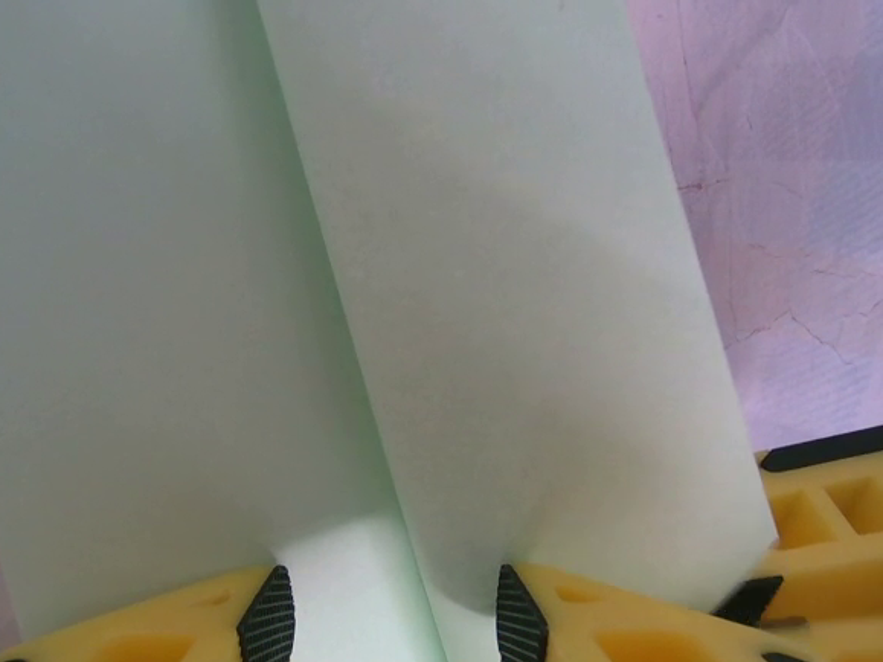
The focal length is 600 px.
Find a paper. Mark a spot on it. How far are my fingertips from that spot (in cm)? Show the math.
Where the fingertips would meet: pixel (391, 594), depth ≈ 9.3 cm
Paper: pixel (488, 168), depth ≈ 8.3 cm
Ahead = object depth − fingertip depth = 8.3 − 9.3 = -1.0 cm
Right of the fingertips ≈ 1.4 cm
Down from the fingertips ≈ -6.3 cm
Total distance = √(ahead² + right² + down²) = √((-1.0)² + 1.4² + (-6.3)²) = 6.5 cm
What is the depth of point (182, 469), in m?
0.077
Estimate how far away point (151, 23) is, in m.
0.061
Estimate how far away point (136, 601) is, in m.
0.079
